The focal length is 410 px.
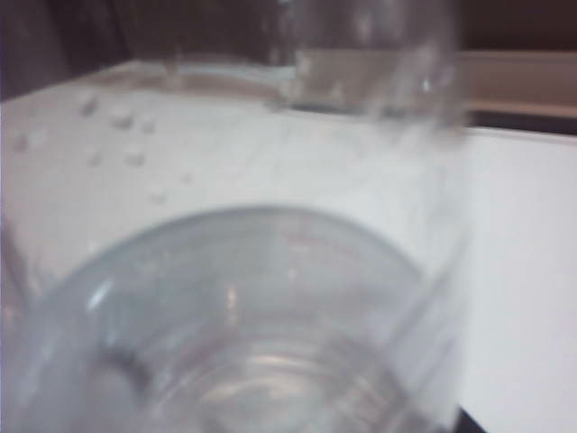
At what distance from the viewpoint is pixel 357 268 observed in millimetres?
264

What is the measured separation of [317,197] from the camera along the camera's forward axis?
347 mm

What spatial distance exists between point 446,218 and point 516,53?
0.257 m

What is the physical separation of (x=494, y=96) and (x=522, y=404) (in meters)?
0.382

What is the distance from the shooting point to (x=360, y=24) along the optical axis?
49.9cm

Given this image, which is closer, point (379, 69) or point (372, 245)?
point (372, 245)

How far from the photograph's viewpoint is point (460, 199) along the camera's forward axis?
1.000 ft

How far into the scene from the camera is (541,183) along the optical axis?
0.310m

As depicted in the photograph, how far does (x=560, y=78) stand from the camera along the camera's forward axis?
0.420 meters

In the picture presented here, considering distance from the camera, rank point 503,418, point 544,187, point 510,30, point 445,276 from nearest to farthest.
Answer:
1. point 503,418
2. point 445,276
3. point 544,187
4. point 510,30

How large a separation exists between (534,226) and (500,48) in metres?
0.275

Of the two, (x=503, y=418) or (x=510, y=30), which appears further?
(x=510, y=30)

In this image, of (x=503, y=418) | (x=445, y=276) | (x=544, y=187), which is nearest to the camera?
(x=503, y=418)

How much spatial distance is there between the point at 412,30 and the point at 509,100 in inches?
5.38

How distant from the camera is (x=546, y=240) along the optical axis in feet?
0.835

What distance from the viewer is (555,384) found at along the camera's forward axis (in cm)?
17.5

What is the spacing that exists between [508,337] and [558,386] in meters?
0.029

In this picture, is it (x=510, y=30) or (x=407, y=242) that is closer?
(x=407, y=242)

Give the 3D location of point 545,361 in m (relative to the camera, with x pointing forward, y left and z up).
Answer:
(0.185, -0.113, -0.066)

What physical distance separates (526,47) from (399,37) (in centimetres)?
13.5

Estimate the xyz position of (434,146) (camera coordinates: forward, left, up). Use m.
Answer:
(0.394, -0.135, 0.066)

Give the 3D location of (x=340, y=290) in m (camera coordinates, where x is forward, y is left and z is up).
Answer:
(0.248, -0.028, -0.046)

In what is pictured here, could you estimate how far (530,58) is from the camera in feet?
1.396
